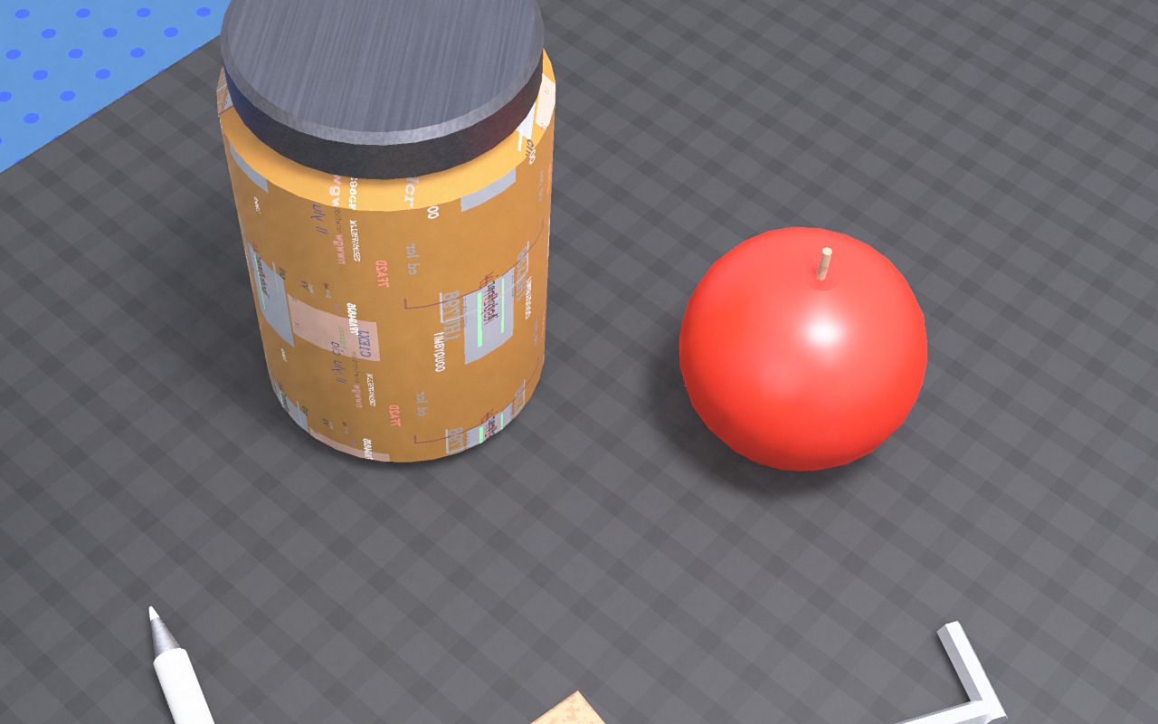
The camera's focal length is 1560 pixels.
Operator: Find the depth of the jar at (393, 212). Report lengths in cm. Just the number.
Robot: 35.8
Operator: Work out how far pixel (839, 416) is from the camera's viewpoint. Report lengths in cm. Just the number.
Robot: 41.0
Operator: How far is pixel (1156, 508) located from pixel (117, 608), in cm? Just the number.
Robot: 29.4
Operator: Is pixel (117, 608) in excess of 26 centimeters from the lens? (Y/N)
Robot: Y.
Operator: In this image, which is closer: pixel (421, 109) or pixel (1156, 508)?
Robot: pixel (421, 109)
Operator: Depth reading at pixel (846, 427), in cm? Just the number.
Robot: 41.4
Operator: Tell me the distance from the camera to pixel (209, 723). Report lengths in cm. Just the number.
Robot: 39.0
